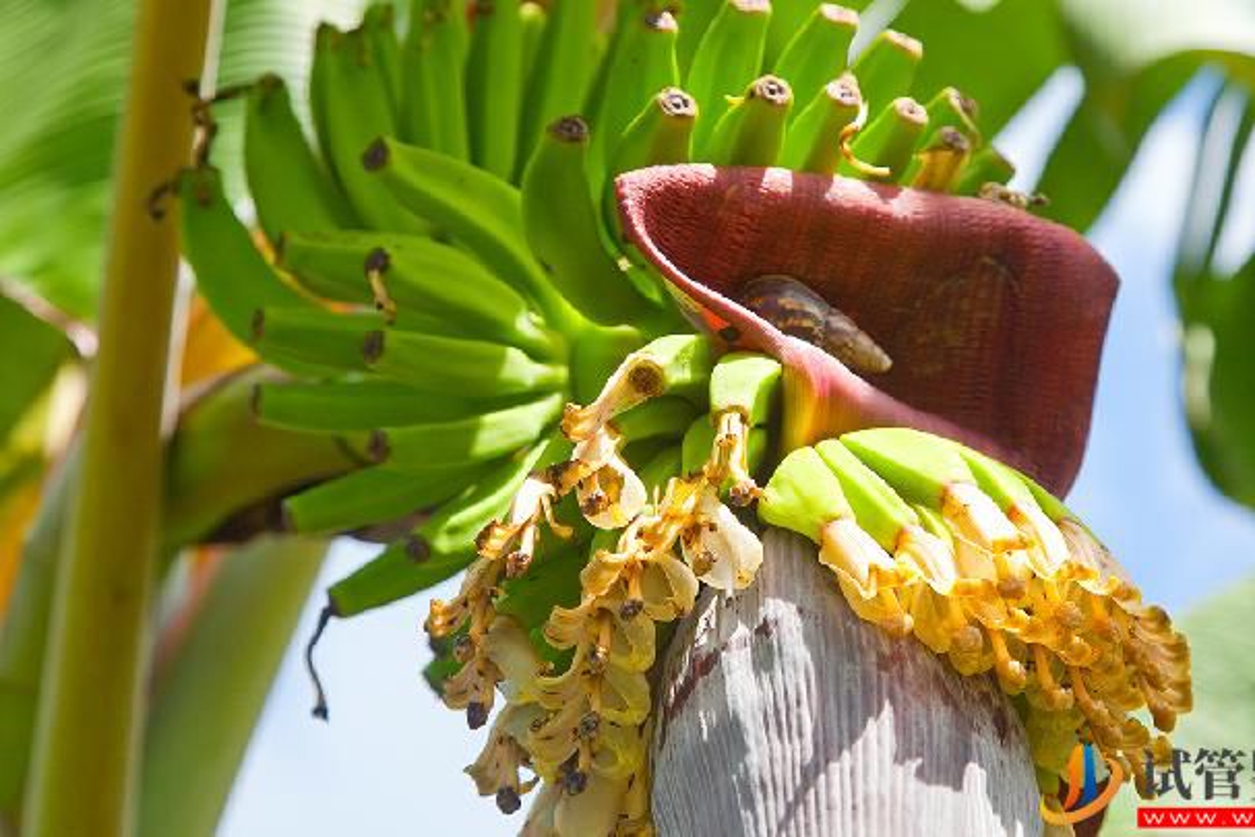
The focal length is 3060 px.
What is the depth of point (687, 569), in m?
0.86
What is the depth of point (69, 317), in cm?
133.8
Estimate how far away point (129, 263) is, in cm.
113.8
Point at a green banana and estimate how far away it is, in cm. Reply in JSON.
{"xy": [416, 284], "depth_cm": 100.0}
